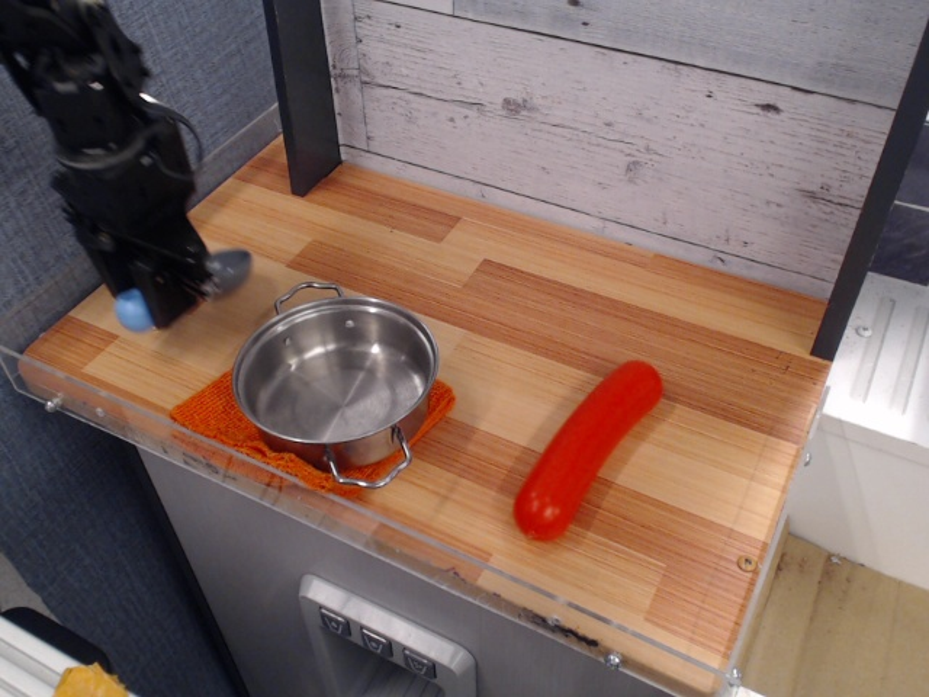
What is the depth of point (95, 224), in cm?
45.0
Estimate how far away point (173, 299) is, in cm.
46.4
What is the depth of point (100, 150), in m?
0.39
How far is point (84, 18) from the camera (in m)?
0.34
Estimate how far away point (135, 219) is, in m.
0.42
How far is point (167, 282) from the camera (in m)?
0.44
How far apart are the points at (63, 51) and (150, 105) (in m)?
0.08
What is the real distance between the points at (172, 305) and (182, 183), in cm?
6.6
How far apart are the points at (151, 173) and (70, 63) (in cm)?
6.0
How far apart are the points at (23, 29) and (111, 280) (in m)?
0.17
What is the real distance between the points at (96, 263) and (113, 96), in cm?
10.8
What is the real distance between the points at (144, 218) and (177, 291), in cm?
4.9
